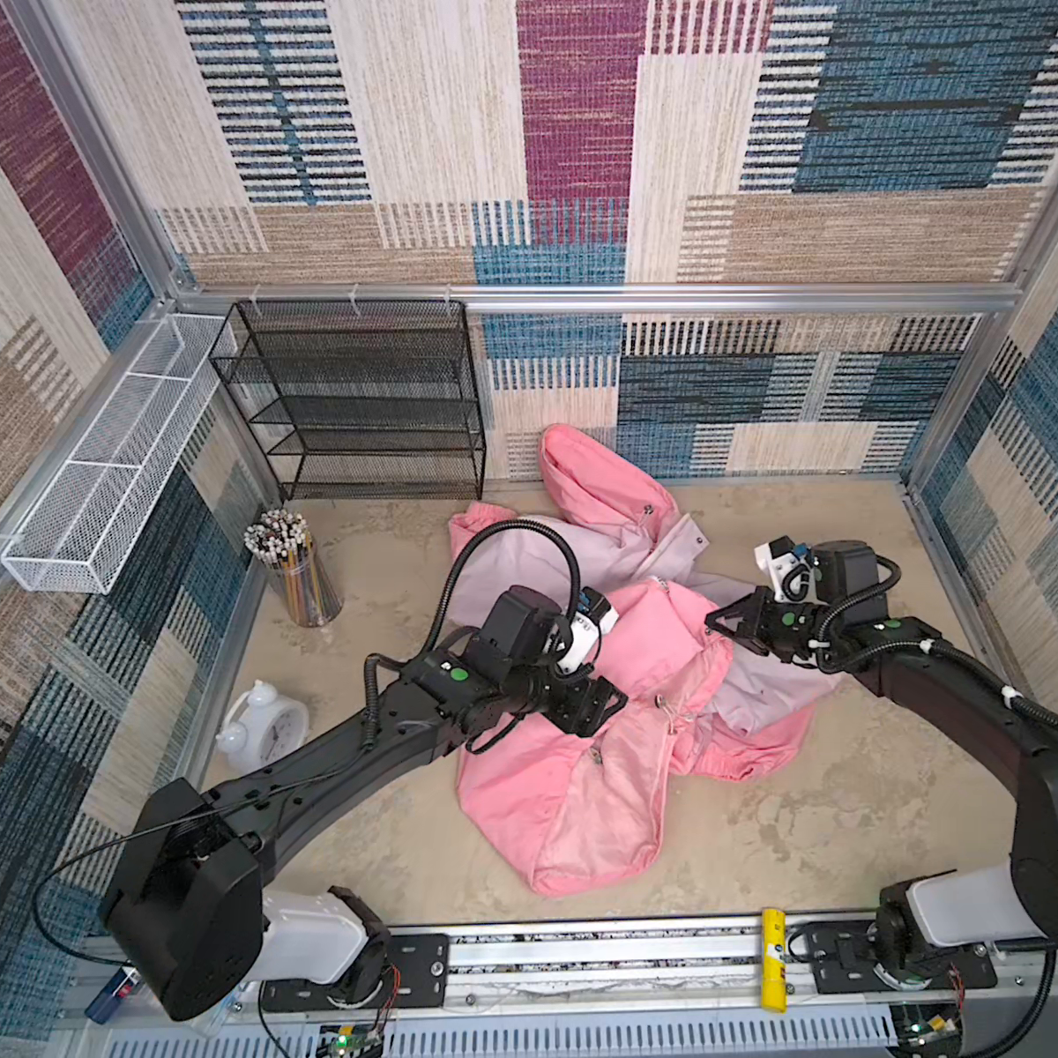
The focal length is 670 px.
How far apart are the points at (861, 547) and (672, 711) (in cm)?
29.1
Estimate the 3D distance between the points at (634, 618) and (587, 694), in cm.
16.8
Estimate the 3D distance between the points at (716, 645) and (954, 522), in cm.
58.1
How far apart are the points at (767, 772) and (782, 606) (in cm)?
23.8
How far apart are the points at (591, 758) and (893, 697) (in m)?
0.406
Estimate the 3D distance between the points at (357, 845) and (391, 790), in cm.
7.6
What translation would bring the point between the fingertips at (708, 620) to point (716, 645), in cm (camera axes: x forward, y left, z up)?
-0.7, -0.9, -3.2
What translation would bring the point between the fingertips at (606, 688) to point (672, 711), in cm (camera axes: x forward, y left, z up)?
0.7, -8.1, -2.9
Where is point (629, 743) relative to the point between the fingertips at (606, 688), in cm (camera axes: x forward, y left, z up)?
3.2, -3.1, -7.6
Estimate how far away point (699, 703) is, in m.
0.847
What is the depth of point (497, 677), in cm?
62.3
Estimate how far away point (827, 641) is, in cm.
68.9
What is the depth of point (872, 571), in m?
0.697
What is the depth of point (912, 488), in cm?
125.7
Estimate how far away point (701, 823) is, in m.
0.846
